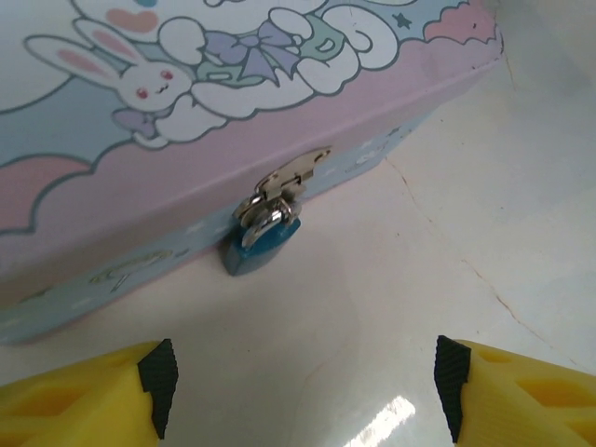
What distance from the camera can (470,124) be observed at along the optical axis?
0.690 ft

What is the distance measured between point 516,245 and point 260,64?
6.68 inches

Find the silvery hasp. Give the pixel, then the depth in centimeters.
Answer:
[293, 173], 9.5 centimeters

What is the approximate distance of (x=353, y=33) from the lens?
9.4 cm

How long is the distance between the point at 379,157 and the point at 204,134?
0.341ft

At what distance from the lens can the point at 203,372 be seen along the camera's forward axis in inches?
4.86

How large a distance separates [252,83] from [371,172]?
10.6 centimetres

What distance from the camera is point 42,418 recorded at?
60mm

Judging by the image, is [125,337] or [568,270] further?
[568,270]

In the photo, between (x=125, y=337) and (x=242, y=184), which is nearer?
(x=242, y=184)

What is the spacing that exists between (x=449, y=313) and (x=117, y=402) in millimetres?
138

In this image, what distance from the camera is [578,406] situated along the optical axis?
2.43 inches

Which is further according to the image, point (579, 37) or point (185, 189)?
point (579, 37)

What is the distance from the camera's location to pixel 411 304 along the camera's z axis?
0.158 meters

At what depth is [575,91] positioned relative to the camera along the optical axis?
0.260m

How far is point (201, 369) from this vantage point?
12.3 cm

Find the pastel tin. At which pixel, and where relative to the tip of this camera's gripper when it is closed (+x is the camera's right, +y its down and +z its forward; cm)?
(187, 103), offset (-2.4, -5.8, -2.1)

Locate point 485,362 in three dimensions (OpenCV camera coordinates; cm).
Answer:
(3.9, 2.9, 7.5)

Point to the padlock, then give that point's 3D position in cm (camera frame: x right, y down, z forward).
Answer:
(263, 237), at (-1.2, 0.5, 11.9)

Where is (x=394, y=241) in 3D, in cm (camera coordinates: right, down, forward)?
(4.3, 0.8, 16.6)
